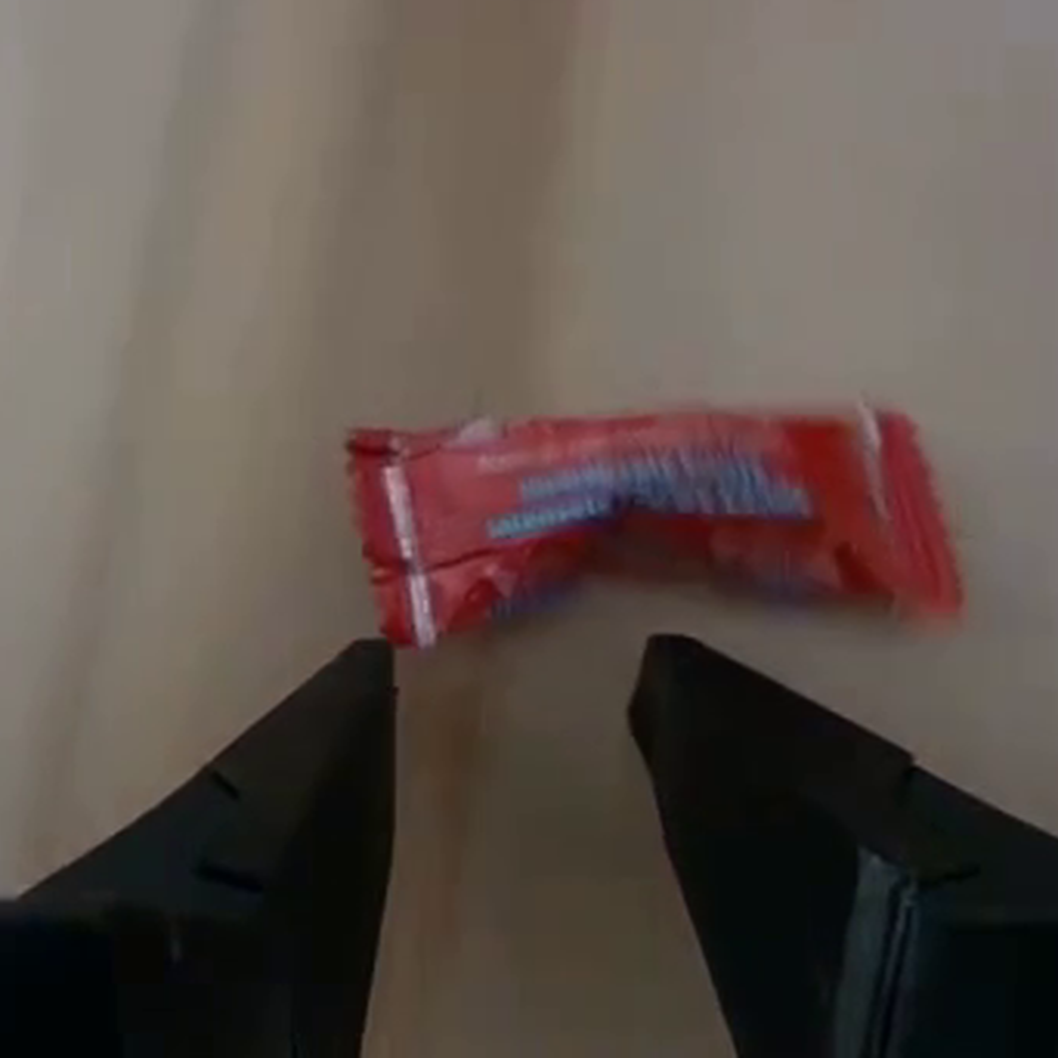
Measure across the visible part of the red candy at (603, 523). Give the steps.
True span ≈ 5.7 cm
Edge pixels: (362, 538), (936, 504)
Span in the image = sqrt((936 - 362)^2 + (538 - 504)^2) = 575 px
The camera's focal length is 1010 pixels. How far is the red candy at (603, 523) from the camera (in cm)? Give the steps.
Distance = focal length * true span / span in the image = 1010 * 5.7 / 575 = 10.0 cm
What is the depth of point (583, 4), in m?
0.122
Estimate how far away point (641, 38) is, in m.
0.120
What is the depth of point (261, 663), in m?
0.115
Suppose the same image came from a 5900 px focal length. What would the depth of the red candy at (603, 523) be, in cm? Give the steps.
Distance = focal length * true span / span in the image = 5900 * 5.7 / 575 = 58.5 cm
